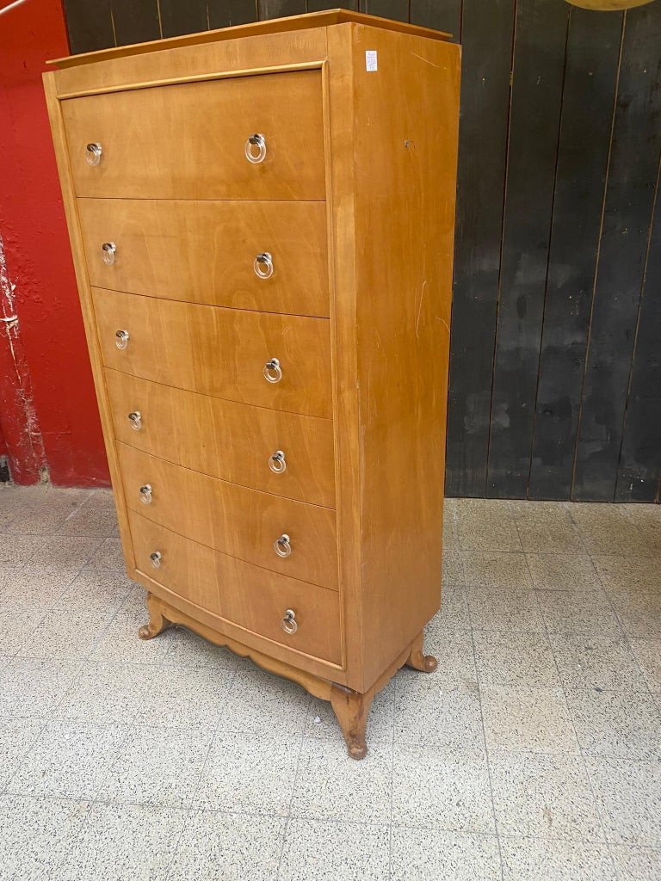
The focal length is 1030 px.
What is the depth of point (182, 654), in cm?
227.8
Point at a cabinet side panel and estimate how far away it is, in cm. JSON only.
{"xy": [400, 327], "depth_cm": 177.9}
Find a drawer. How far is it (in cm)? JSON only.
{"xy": [200, 139], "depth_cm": 171.3}
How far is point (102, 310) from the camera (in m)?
2.030
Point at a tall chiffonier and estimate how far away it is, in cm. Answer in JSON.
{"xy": [271, 333], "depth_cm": 176.5}
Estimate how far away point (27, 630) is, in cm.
237.5
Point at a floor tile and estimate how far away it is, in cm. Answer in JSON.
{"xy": [68, 760], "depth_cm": 198.5}
